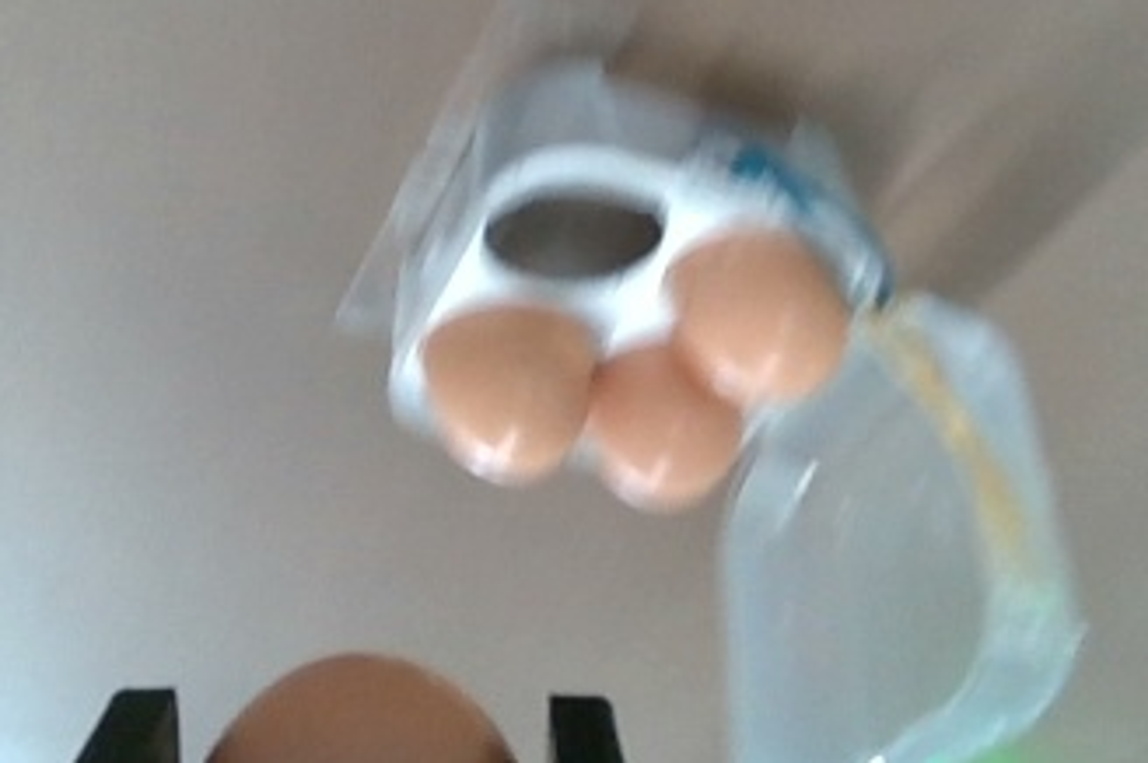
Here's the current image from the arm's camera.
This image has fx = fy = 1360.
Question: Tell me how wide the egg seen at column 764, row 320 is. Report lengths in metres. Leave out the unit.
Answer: 0.039

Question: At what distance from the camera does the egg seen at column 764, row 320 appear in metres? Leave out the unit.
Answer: 0.298

